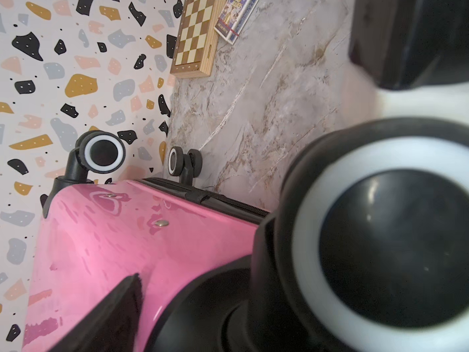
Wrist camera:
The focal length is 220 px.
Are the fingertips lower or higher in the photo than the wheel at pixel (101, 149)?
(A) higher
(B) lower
(B) lower
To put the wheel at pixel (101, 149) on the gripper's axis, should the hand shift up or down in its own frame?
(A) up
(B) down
(B) down
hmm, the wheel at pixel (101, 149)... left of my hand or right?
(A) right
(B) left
(B) left
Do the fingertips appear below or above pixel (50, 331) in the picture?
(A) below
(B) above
(B) above
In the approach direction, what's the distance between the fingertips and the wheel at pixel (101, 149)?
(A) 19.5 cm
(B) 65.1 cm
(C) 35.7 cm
(A) 19.5 cm
